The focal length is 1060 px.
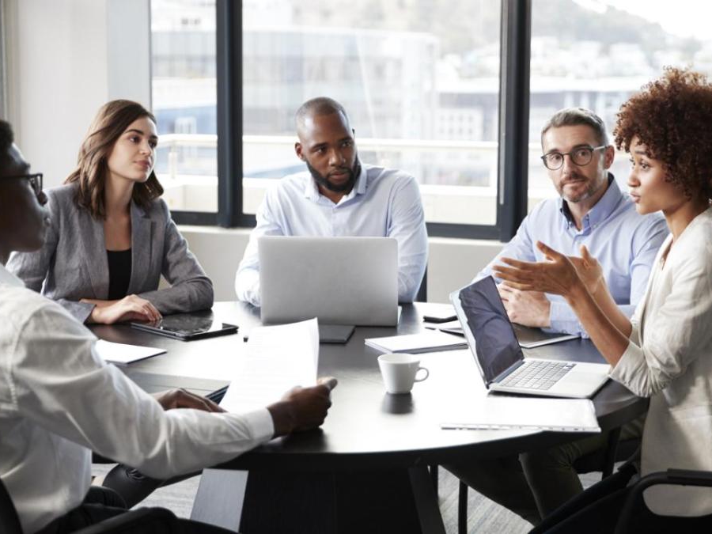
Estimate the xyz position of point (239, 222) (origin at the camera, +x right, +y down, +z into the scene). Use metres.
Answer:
(-0.54, -0.21, 4.97)

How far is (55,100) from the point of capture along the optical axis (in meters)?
4.83

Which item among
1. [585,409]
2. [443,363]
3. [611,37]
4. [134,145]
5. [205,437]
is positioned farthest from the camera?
[611,37]

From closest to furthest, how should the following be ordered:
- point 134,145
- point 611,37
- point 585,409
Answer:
point 585,409
point 134,145
point 611,37

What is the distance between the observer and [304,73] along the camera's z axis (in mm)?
4908

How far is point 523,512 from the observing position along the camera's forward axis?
285 centimetres

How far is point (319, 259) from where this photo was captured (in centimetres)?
268

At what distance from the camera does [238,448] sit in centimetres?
172

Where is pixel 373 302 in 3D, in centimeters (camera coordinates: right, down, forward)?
(5, 9, 274)

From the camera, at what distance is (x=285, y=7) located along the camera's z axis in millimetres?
4882

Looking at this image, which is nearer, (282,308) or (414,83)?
(282,308)

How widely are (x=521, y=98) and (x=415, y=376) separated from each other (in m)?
2.60

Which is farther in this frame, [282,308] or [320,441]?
[282,308]

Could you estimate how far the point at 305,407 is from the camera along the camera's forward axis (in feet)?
6.08

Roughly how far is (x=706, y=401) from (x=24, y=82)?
3706 mm

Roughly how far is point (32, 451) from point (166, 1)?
371 cm

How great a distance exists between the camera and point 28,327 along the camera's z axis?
1.54 meters

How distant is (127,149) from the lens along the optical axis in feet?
10.7

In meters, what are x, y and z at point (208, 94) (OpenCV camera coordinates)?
(-0.69, -0.81, 5.01)

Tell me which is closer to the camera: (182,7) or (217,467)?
(217,467)

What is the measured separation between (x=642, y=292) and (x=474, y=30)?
202 cm

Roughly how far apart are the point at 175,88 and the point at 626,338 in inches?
132

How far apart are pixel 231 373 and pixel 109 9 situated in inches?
116
